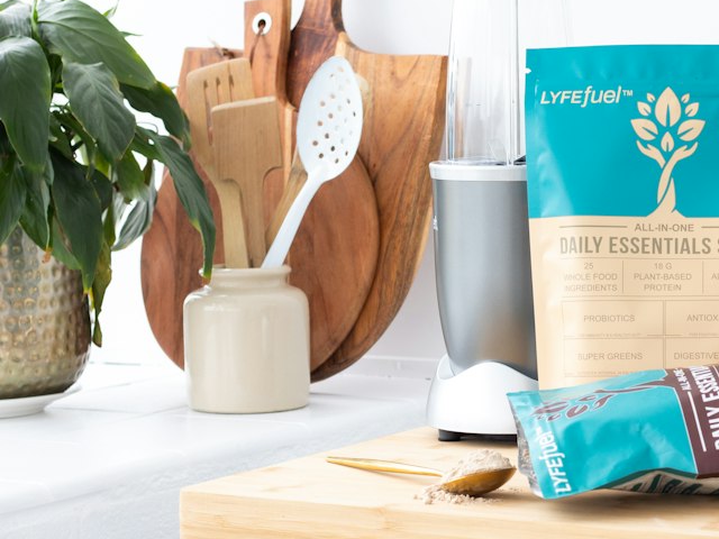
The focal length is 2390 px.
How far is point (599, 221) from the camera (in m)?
1.731
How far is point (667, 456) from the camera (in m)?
1.595
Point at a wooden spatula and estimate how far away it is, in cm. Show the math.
Location: (203, 152)
Endpoints: (210, 64), (230, 264)
Size in the image = √((230 − 210)² + (264 − 64)²) = 201 px
Physical size ≈ 18.1 cm
Depth = focal length × physical size ÷ size in the image = 2390 × 18.1 ÷ 201 = 215.2 cm
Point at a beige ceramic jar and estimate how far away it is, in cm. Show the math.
Location: (246, 343)
Endpoints: (243, 413), (249, 270)
Size in the image = √((249 − 243)² + (413 − 270)²) = 143 px
Physical size ≈ 12.9 cm
Depth = focal length × physical size ÷ size in the image = 2390 × 12.9 ÷ 143 = 215.6 cm
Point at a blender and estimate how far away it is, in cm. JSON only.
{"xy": [487, 197], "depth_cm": 181.9}
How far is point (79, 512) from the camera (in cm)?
189.5
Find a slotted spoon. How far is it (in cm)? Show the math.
Location: (320, 142)
Endpoints: (280, 265), (347, 63)
Size in the image = √((347 − 280)² + (265 − 63)²) = 213 px
Physical size ≈ 18.7 cm
Depth = focal length × physical size ÷ size in the image = 2390 × 18.7 ÷ 213 = 209.8 cm
